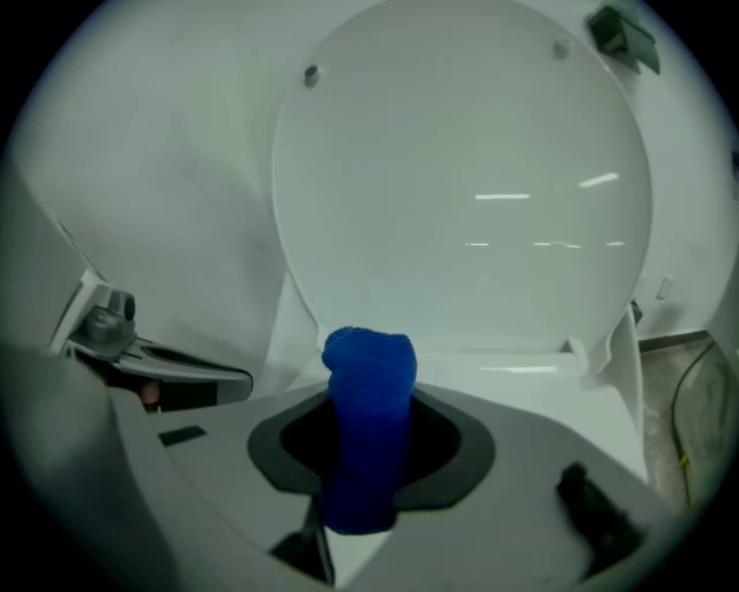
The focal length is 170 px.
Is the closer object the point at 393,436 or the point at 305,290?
the point at 393,436

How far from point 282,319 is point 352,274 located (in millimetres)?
102

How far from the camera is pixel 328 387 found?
0.084m

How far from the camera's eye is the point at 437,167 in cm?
11.6

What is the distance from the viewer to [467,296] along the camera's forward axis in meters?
0.139

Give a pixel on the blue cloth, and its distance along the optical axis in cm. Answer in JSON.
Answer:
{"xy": [366, 423], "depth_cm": 6.6}

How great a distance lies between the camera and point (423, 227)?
133 millimetres

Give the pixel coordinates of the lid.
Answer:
(475, 185)

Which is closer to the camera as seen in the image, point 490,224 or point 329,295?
point 490,224

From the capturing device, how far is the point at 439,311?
0.497 feet

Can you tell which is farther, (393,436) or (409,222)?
(409,222)

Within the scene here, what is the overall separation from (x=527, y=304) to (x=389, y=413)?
5.65 inches

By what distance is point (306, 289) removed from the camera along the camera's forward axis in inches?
7.17

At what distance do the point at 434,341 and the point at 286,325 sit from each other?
16.4 centimetres

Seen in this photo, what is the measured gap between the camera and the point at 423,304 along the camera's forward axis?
0.155m

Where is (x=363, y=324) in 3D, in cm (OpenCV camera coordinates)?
(-0.8, 3.1, 18.1)

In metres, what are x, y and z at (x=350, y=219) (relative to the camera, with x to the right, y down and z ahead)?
(-0.019, -0.068, 0.150)

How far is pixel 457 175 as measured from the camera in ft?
0.370

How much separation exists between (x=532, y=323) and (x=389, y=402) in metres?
0.149
